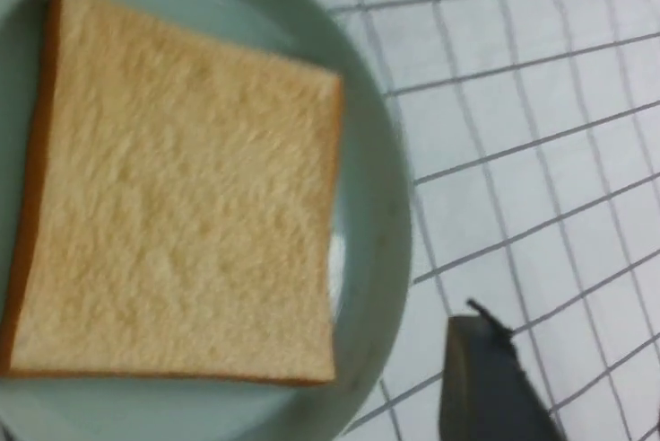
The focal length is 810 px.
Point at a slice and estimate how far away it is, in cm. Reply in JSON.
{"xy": [171, 269], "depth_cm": 24.1}
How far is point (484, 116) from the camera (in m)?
0.400
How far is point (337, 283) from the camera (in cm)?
30.8
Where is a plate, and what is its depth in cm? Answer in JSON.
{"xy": [119, 428], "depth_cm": 25.2}
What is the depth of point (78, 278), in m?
0.223
